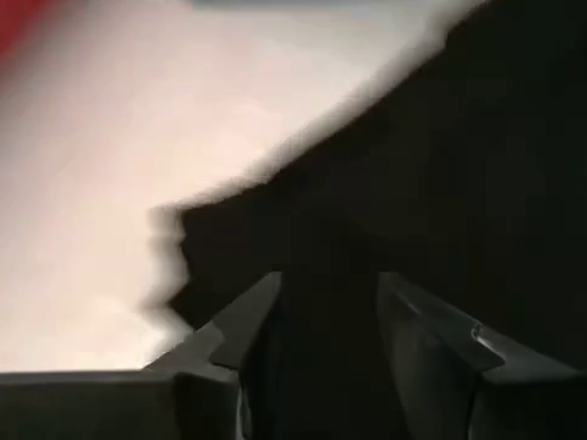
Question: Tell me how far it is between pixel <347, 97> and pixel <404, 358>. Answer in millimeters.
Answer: about 217 millimetres

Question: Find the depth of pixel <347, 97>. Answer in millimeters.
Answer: about 271 millimetres

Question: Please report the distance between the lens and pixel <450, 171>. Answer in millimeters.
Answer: about 226 millimetres

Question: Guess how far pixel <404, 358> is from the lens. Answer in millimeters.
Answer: about 86 millimetres

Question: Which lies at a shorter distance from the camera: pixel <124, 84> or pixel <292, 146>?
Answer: pixel <292, 146>

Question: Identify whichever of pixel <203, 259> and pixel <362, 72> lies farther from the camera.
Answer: pixel <362, 72>

